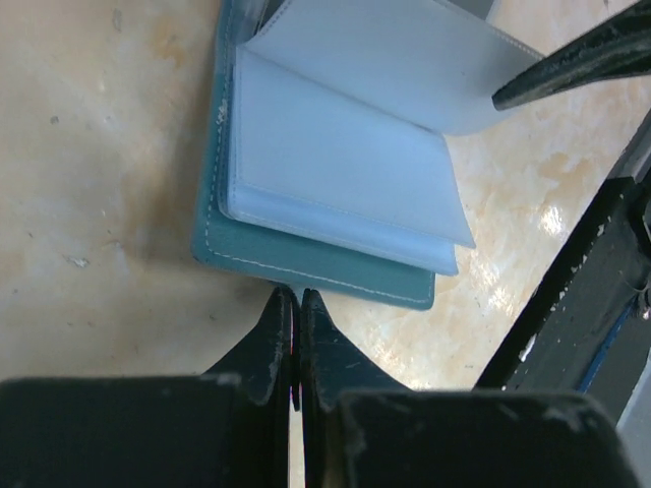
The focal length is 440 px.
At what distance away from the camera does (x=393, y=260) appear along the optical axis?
153 millimetres

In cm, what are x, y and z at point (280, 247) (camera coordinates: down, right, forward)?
(0.1, -1.3, 12.9)

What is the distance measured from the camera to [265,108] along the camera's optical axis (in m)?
0.130

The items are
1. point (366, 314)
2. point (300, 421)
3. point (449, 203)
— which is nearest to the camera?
point (300, 421)

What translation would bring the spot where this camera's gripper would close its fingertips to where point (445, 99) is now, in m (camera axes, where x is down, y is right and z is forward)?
(-0.070, 0.051, 0.006)

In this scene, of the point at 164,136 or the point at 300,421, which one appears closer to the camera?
the point at 300,421

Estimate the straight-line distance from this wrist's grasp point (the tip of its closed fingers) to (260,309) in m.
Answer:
0.017

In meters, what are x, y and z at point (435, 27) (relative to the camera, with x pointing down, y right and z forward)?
(-0.062, 0.031, 0.128)

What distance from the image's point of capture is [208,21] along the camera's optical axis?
0.139 m

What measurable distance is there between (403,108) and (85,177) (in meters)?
0.108

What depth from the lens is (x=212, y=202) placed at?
0.119 meters

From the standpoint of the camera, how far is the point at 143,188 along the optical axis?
132 millimetres

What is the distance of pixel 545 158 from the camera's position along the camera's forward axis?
247 millimetres

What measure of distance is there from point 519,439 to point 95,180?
128 mm

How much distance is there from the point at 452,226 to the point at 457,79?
49 mm

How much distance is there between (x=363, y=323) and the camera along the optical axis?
7.29 inches

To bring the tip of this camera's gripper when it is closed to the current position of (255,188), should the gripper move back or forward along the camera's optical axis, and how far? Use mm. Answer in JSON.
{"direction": "back", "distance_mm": 32}

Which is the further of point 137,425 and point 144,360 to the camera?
point 144,360

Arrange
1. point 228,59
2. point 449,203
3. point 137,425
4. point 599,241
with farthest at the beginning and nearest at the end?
point 599,241 → point 449,203 → point 228,59 → point 137,425

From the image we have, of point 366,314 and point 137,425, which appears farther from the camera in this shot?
point 366,314

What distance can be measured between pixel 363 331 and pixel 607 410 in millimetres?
215

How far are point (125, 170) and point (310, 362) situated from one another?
0.085 meters

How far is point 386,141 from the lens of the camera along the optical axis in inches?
6.11

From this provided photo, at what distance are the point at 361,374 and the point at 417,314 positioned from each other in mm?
126

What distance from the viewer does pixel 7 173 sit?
112 mm

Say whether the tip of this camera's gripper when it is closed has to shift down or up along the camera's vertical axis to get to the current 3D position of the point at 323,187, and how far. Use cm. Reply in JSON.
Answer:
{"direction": "up", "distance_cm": 3.6}

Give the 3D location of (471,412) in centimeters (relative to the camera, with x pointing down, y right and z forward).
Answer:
(1.2, 1.1, 3.2)
